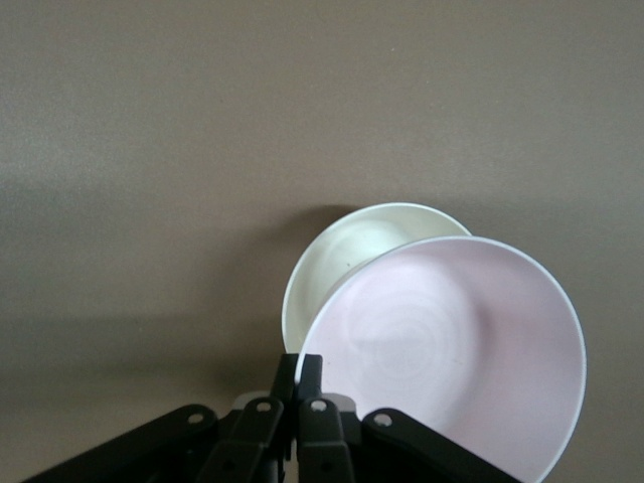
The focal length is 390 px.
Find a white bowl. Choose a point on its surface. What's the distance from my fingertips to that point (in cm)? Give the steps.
Where the fingertips would meet: pixel (300, 393), depth ≈ 16.4 cm
White bowl: pixel (347, 253), depth ≈ 22.0 cm
Ahead = object depth − fingertip depth = 22.0 − 16.4 = 5.6 cm
Right of the fingertips ≈ 2.3 cm
Down from the fingertips ≈ -5.8 cm
Total distance = √(ahead² + right² + down²) = √(5.6² + 2.3² + (-5.8)²) = 8.4 cm
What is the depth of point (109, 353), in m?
0.217
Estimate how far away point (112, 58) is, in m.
0.198
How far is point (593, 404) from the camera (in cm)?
29.6
